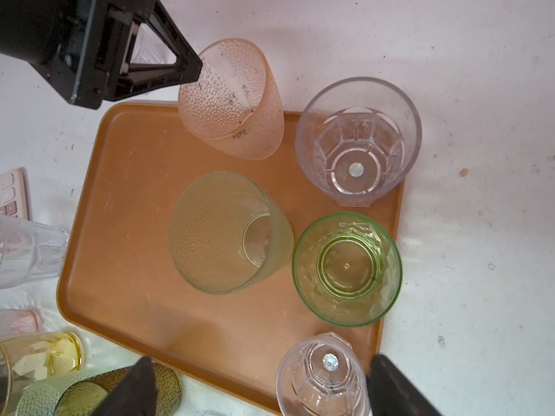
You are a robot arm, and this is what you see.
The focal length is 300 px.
The distance from the fingertips to the tray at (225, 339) is 0.229 m.
